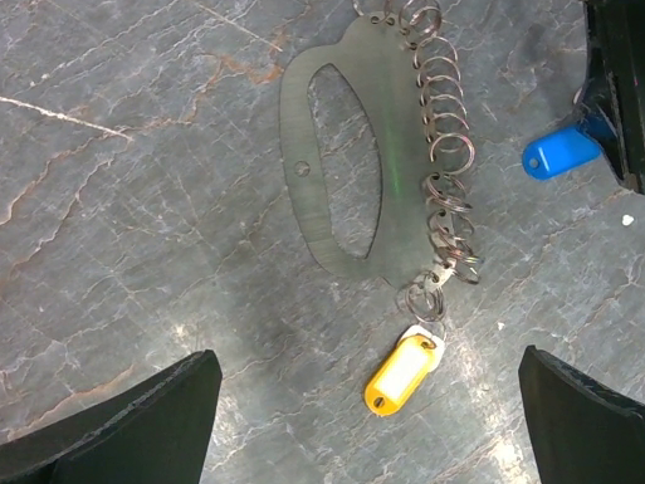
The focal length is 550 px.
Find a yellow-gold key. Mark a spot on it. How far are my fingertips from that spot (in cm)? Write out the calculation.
Where the fingertips would meet: pixel (369, 365), depth: about 14.9 cm
Yellow-gold key: pixel (413, 358), depth: about 29.3 cm
Forward = object depth - fingertip depth = 29.3 - 14.9 = 14.4 cm
Right of the fingertips: about 2.2 cm
Down from the fingertips: about 1.5 cm
Straight-line distance = sqrt(forward^2 + right^2 + down^2) = sqrt(14.4^2 + 2.2^2 + 1.5^2) = 14.6 cm
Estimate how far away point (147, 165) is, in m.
0.275
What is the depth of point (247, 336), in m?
0.285
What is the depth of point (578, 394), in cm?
11.0
